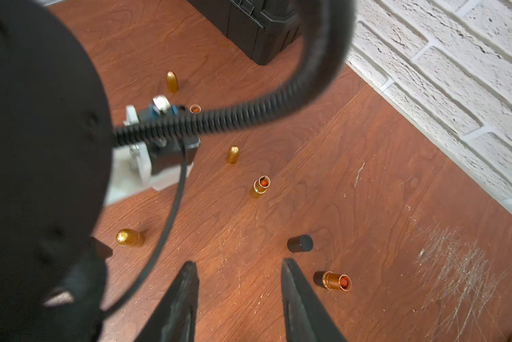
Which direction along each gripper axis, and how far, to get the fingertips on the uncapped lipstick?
Roughly 11.0 centimetres right, 18.7 centimetres down and 12.6 centimetres forward.
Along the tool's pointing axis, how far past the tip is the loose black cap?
About 15.6 centimetres along the axis.
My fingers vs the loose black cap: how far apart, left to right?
Should be 7.3 centimetres right.
